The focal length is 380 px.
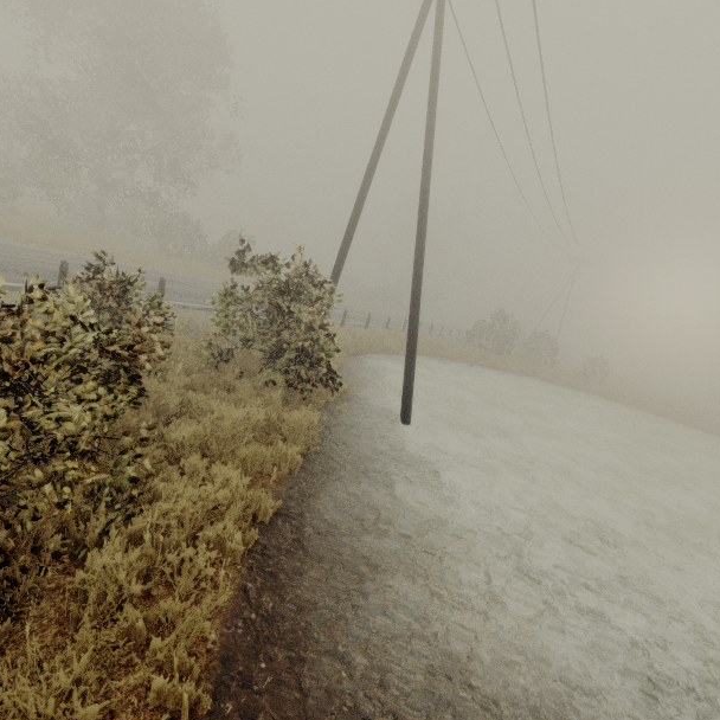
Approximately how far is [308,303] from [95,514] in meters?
5.30

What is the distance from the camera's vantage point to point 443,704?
322 cm

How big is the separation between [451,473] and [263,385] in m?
4.35

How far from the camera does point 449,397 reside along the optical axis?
1415cm

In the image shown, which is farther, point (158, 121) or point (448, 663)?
point (158, 121)

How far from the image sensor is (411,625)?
12.7 ft

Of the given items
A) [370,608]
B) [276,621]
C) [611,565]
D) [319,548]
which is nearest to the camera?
[276,621]

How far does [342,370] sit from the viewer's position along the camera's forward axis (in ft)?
41.9

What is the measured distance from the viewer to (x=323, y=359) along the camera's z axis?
760cm

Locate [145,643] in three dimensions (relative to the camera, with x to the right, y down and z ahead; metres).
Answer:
(-1.63, 2.15, 2.85)

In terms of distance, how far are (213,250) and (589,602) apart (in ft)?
100

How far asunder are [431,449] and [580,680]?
16.1 feet

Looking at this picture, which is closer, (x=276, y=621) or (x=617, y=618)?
(x=276, y=621)

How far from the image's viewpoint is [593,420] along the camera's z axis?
63.1ft

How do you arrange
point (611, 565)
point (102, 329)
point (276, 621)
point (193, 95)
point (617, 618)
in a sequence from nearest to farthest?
point (102, 329) → point (276, 621) → point (617, 618) → point (611, 565) → point (193, 95)

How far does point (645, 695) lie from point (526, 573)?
5.16ft

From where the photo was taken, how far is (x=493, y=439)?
10.9 meters

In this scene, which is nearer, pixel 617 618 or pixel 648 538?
pixel 617 618

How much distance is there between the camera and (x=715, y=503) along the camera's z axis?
12000 mm

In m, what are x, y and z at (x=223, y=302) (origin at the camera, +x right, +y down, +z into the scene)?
(-2.75, -1.15, 7.53)

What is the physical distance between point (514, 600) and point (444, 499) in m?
2.02

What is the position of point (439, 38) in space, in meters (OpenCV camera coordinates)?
(1.91, -7.73, 9.10)

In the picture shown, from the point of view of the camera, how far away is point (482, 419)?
41.5ft
